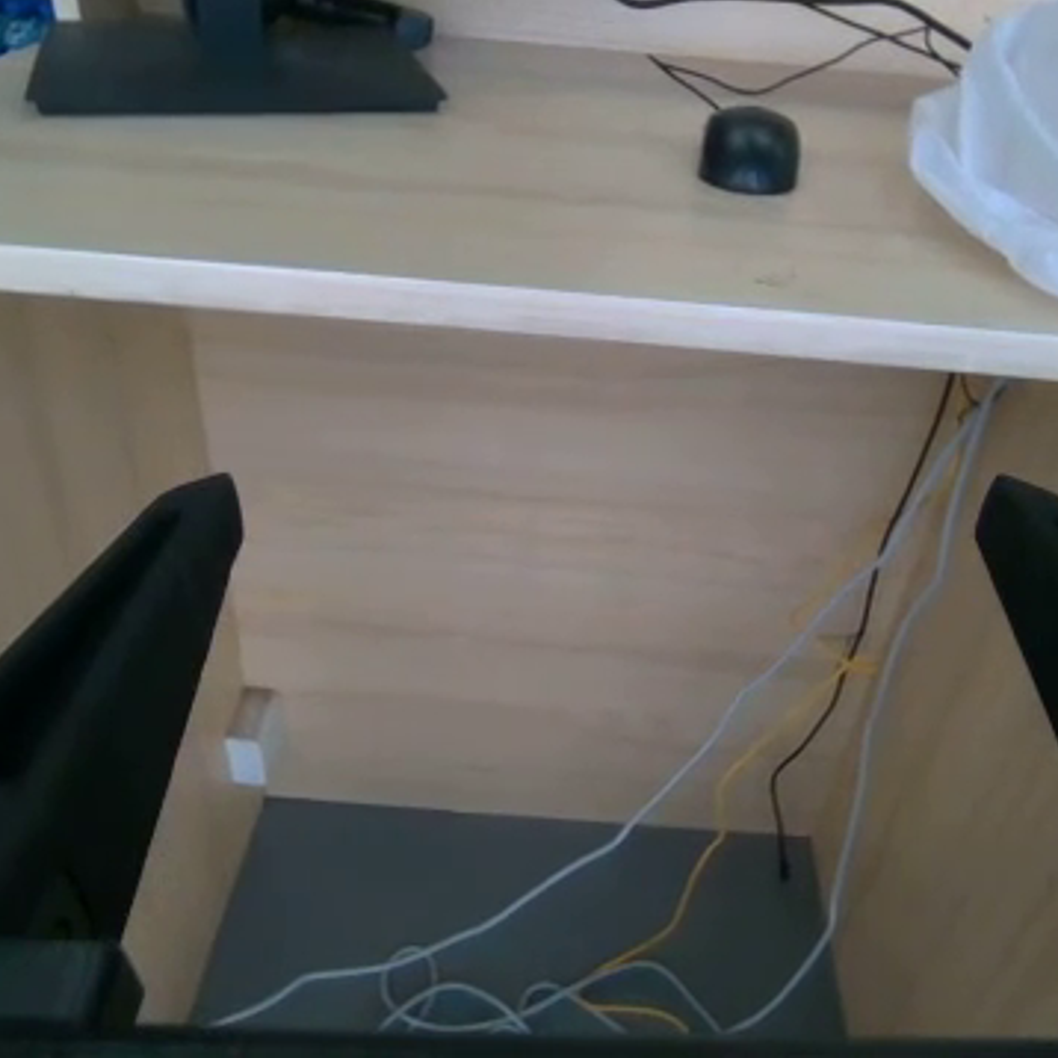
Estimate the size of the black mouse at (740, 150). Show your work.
Physical span ≈ 5.0 cm
Edges: (704, 150), (799, 150)
Apparent span = 799 − 704 = 95 px
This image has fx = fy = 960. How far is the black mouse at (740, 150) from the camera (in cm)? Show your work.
Depth = focal length × physical span ÷ apparent span = 960 × 5.0 ÷ 95 = 50.5 cm
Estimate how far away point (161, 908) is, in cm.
102.0
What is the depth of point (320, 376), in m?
0.940
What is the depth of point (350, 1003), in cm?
117.4
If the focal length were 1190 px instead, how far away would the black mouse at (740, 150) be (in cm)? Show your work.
Depth = focal length × physical span ÷ apparent span = 1190 × 5.0 ÷ 95 = 62.6 cm
